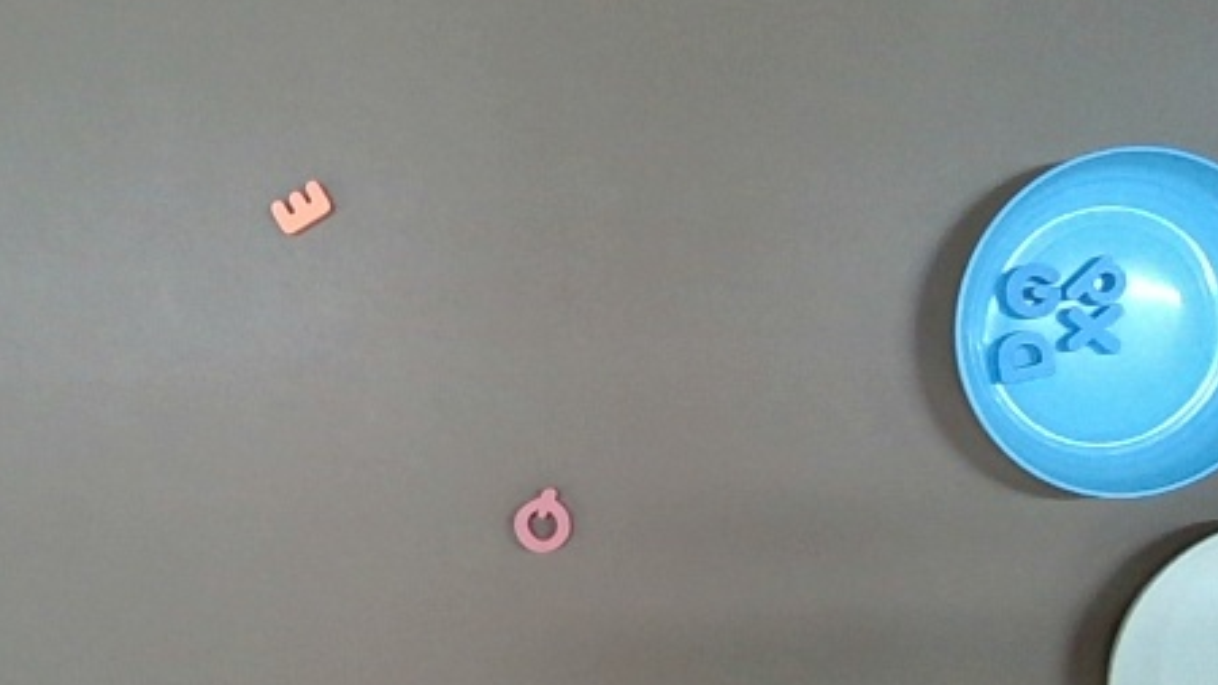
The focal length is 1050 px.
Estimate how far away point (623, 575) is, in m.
0.64
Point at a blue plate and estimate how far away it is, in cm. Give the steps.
Location: (1130, 326)
Endpoints: (1130, 147), (1130, 496)
Apparent size = 496 - 147 = 349 px
Physical size: about 19.8 cm
Distance from the camera = focal length * physical size / apparent size = 1050 * 19.8 / 349 = 59.6 cm
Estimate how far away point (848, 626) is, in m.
0.64
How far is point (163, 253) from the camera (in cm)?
62.2
